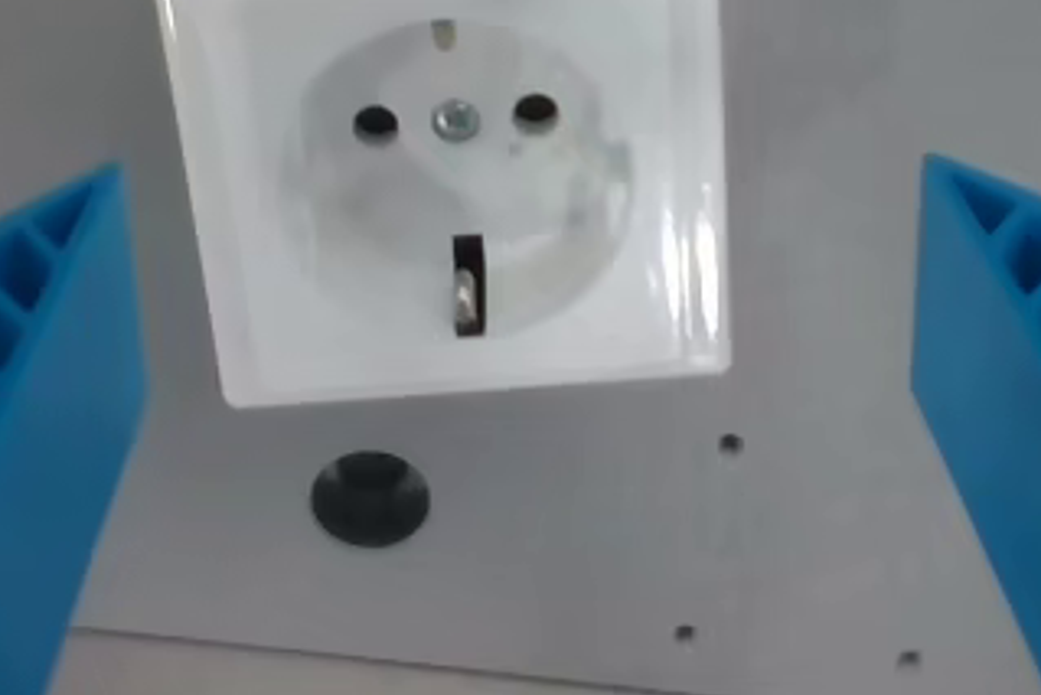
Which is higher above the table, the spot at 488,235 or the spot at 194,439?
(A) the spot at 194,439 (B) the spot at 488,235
(B) the spot at 488,235
